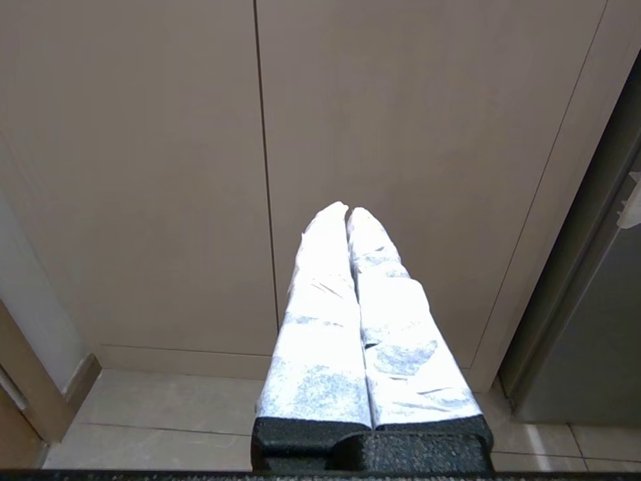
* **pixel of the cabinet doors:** 254,133
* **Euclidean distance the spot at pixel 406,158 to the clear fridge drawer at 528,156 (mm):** not in this picture
